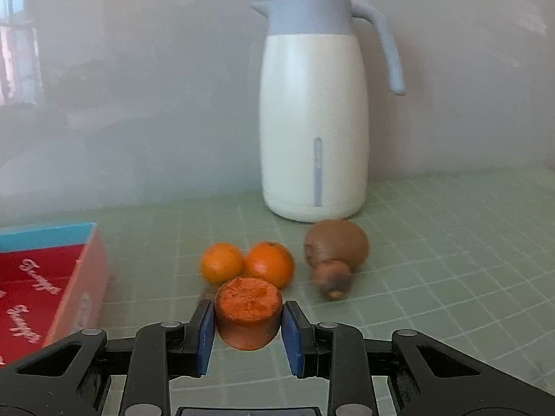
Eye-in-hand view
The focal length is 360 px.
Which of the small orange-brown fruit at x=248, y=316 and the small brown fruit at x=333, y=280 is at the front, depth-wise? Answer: The small orange-brown fruit, by the look of it.
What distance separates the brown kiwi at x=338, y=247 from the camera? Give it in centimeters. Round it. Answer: Its depth is about 30 centimeters.
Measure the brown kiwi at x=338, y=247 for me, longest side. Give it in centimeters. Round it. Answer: That's around 6 centimeters.
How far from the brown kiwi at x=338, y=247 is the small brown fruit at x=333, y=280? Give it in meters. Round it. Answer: Estimated: 0.03 meters.
